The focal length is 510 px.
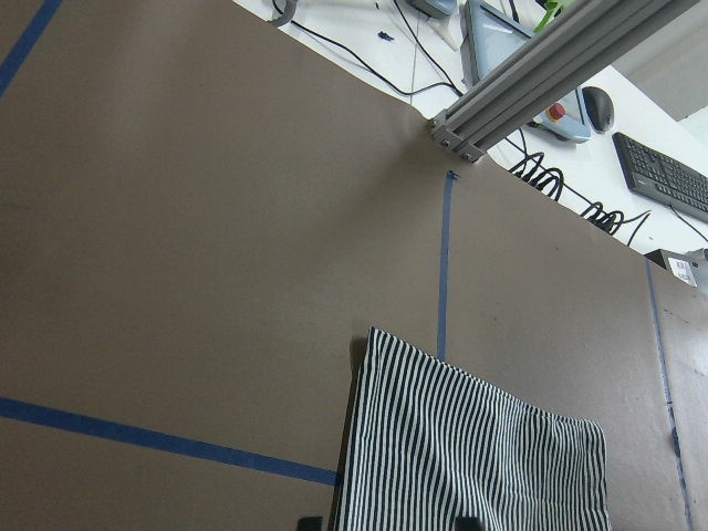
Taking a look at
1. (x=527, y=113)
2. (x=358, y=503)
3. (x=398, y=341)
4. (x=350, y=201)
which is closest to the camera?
(x=358, y=503)

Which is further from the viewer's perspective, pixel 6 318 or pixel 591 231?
pixel 591 231

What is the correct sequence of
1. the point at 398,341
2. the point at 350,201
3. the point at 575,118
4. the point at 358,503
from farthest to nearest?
the point at 575,118
the point at 350,201
the point at 398,341
the point at 358,503

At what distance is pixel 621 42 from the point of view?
450mm

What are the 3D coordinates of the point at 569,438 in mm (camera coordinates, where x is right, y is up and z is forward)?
(224, -177, 536)

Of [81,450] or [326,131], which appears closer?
[81,450]

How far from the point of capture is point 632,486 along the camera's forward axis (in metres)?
0.568

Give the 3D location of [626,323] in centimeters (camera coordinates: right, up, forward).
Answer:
(36.1, -7.3, 68.3)

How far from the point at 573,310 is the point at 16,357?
568 millimetres

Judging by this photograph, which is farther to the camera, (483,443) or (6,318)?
(483,443)

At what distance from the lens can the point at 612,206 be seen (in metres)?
1.019

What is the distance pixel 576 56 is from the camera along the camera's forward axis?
467mm

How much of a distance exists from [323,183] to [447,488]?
11.25 inches

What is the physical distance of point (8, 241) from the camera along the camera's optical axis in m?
0.317

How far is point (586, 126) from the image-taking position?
1.006 metres

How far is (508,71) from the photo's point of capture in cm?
50.2

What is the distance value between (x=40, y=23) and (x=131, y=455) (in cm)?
31.7

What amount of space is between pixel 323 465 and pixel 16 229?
0.260m

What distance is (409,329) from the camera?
18.61 inches

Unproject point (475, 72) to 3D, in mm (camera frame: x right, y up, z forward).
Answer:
(208, 338, 888)

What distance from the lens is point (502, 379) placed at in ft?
1.697

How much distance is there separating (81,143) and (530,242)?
0.488 metres

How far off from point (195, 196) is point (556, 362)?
42.2 cm
